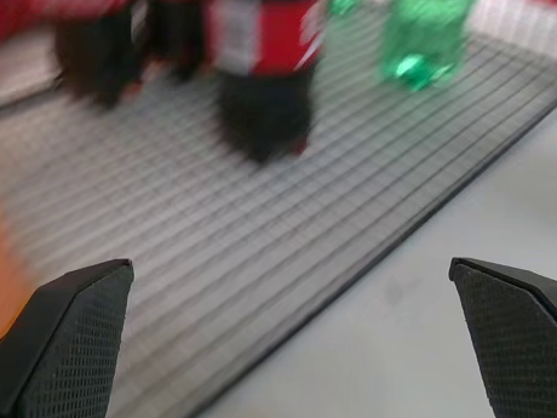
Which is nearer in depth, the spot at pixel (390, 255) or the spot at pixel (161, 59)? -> spot at pixel (390, 255)
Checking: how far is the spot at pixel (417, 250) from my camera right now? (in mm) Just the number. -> 241
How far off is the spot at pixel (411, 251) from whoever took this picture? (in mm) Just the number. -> 240
